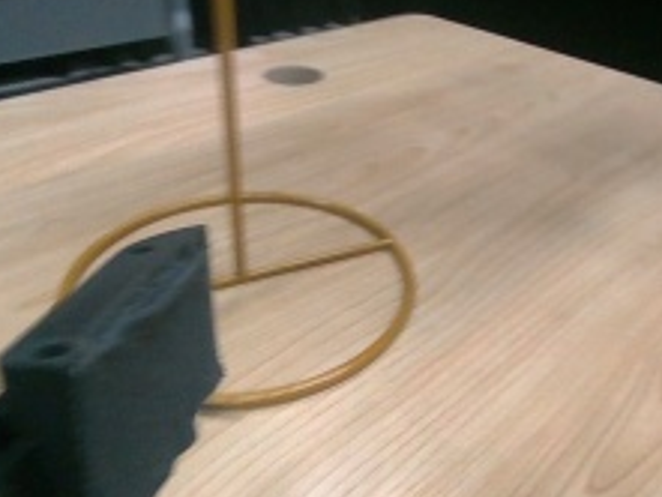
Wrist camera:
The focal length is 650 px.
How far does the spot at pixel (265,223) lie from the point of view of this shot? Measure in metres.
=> 0.359
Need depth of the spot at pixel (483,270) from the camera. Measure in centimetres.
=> 32.0
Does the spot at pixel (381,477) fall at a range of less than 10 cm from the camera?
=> nope
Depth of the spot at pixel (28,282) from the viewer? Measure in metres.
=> 0.316
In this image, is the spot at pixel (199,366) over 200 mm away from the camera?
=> nope
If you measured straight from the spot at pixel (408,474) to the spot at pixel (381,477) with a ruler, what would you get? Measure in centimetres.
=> 0.9
